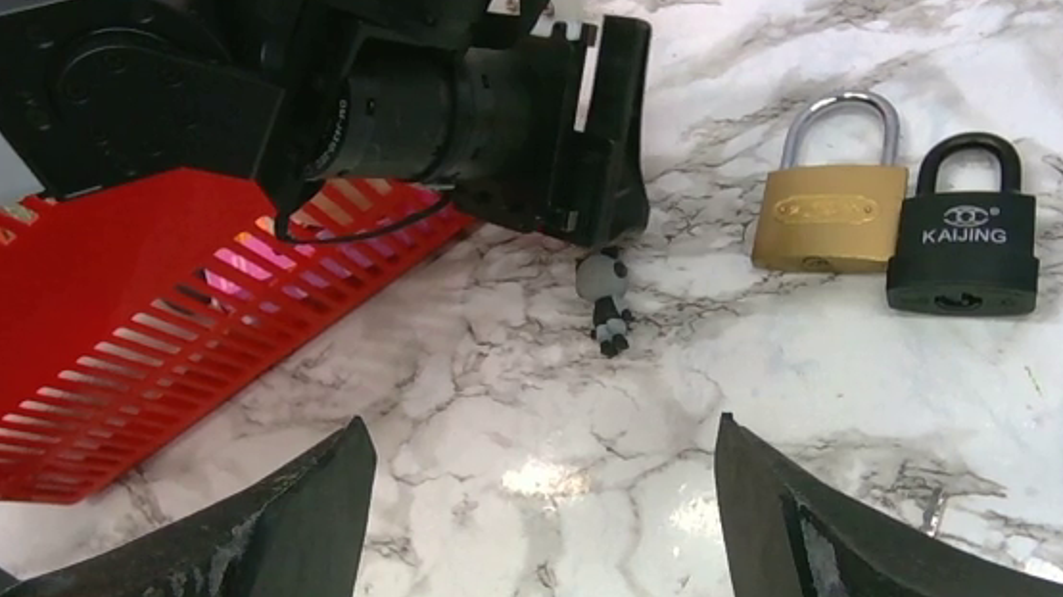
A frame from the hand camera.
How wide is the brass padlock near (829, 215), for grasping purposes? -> about 0.062m
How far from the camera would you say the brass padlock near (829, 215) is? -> about 0.354m
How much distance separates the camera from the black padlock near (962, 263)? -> about 0.307m
